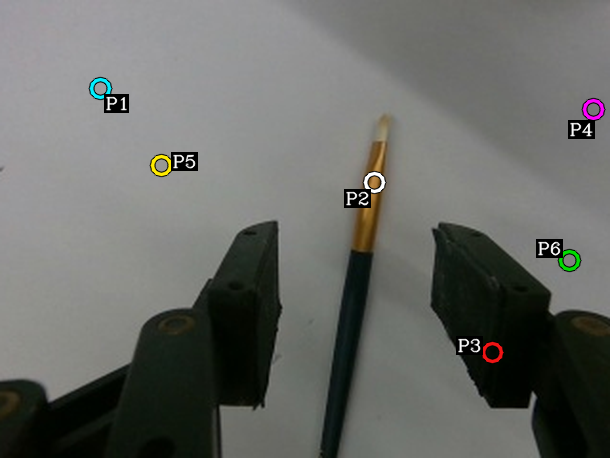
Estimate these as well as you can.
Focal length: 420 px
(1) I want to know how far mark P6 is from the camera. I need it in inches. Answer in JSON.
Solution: {"answer_in": 5}
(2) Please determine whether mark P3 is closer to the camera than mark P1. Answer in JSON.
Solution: {"answer": true}
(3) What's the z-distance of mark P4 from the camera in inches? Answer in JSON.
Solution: {"answer_in": 5}
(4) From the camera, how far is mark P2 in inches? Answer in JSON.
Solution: {"answer_in": 5}
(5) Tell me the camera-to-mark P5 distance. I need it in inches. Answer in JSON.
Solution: {"answer_in": 5}
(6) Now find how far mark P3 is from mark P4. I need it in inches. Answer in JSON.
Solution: {"answer_in": 4}
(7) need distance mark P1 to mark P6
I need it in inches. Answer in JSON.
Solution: {"answer_in": 6}
